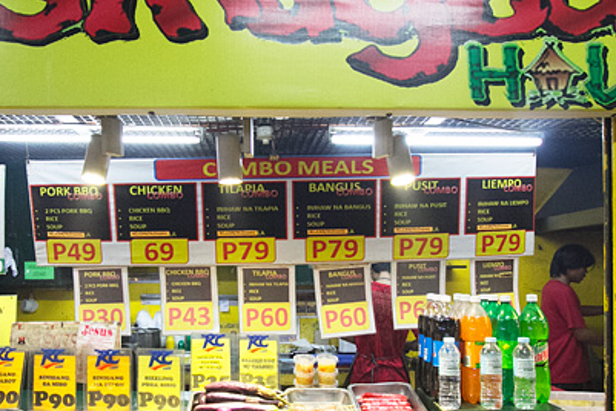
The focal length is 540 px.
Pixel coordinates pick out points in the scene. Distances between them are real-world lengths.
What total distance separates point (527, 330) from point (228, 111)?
2.00 m

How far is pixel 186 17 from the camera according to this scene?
7.52 ft

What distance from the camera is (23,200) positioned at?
734cm

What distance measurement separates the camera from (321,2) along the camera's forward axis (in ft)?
7.73

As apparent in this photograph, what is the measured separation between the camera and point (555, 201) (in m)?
8.04

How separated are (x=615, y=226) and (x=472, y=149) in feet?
15.1

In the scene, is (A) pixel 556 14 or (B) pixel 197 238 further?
(B) pixel 197 238

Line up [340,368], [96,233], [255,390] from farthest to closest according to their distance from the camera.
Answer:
[340,368] > [96,233] > [255,390]

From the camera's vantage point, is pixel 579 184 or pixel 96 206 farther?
pixel 579 184

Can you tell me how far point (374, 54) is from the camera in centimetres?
237

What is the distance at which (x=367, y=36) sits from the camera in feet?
7.78

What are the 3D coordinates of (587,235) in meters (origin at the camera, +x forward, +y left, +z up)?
(8.48, -4.15, -0.47)

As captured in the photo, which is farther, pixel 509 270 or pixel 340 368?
pixel 340 368

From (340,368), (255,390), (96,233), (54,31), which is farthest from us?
(340,368)

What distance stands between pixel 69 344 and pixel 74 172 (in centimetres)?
178

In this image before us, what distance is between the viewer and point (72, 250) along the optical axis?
449 cm

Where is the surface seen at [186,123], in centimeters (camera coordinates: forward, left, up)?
(548, 126, 84)

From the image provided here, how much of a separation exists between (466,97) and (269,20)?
2.95ft

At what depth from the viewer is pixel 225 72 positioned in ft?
7.52

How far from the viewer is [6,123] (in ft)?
17.0

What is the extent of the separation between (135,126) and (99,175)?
2450 millimetres

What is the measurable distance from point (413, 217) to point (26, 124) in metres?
3.76

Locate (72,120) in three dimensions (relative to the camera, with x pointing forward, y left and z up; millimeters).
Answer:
(5114, 2315, 835)
